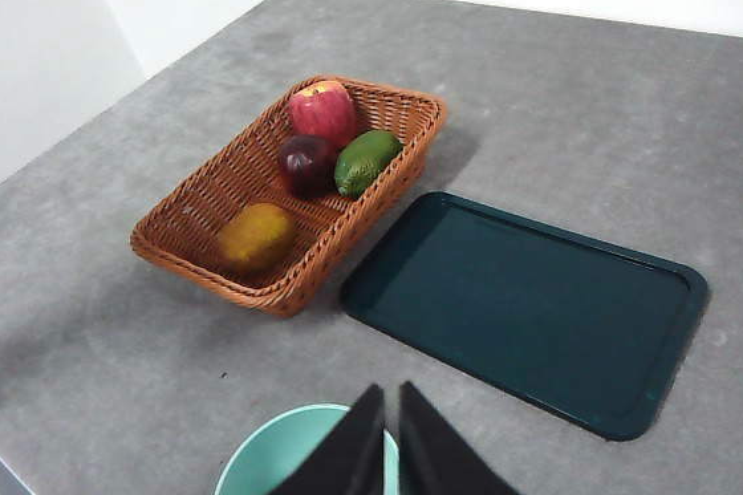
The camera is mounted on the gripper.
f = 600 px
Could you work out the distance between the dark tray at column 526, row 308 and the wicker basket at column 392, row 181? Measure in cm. 16.2 cm
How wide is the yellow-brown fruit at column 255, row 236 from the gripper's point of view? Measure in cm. 7.3 cm
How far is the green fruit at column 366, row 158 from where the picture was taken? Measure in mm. 563 mm
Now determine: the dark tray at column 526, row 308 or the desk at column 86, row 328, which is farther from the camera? the desk
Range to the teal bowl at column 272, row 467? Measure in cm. 39.9 cm
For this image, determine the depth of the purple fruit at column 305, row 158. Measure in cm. 57.3 cm
